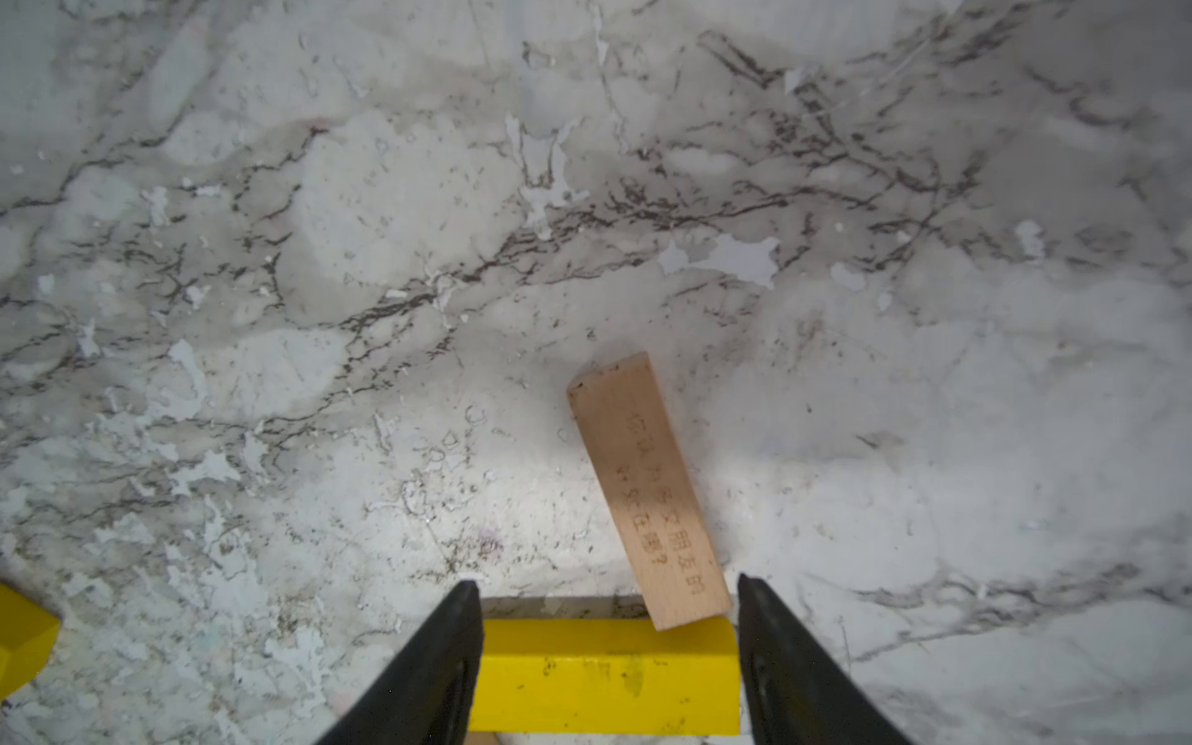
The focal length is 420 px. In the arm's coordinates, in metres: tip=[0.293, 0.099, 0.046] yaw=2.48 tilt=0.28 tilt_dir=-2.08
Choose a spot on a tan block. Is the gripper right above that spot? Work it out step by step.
Tan block: pixel (653, 491)
Where the gripper would land: (607, 511)
Error right in the picture: about 0.013 m
Error up in the picture: about 0.014 m
Picture right, in the arm's axes = (cos(yaw), sin(yaw)) = (cos(2.48), sin(2.48)) = (-0.789, 0.614)
Picture up, in the arm's axes = (-sin(yaw), cos(yaw)) = (-0.614, -0.789)
Move = error right * picture right + error up * picture up = 0.013 * (-0.789, 0.614) + 0.014 * (-0.614, -0.789) = (-0.019, -0.003) m
New position = tip + move = (0.293, 0.099) + (-0.019, -0.003) = (0.274, 0.096) m
Distance to move = sqrt((-0.019)^2 + (-0.003)^2) = 0.019 m
Lined up (within 0.02 m)? 0.019 < 0.02, so yes
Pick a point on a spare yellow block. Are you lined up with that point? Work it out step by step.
Spare yellow block: pixel (606, 678)
Where the gripper would land: (607, 511)
Error right in the picture: about 0.001 m
Error up in the picture: about -0.046 m
Picture right, in the arm's axes = (cos(yaw), sin(yaw)) = (cos(2.48), sin(2.48)) = (-0.789, 0.614)
Picture up, in the arm's axes = (-sin(yaw), cos(yaw)) = (-0.614, -0.789)
Move = error right * picture right + error up * picture up = 0.001 * (-0.789, 0.614) + (-0.046) * (-0.614, -0.789) = (0.027, 0.037) m
New position = tip + move = (0.293, 0.099) + (0.027, 0.037) = (0.320, 0.136) m
Distance to move = sqrt(0.027^2 + 0.037^2) = 0.046 m
Lined up (within 0.02 m)? 0.046 >= 0.02, so no
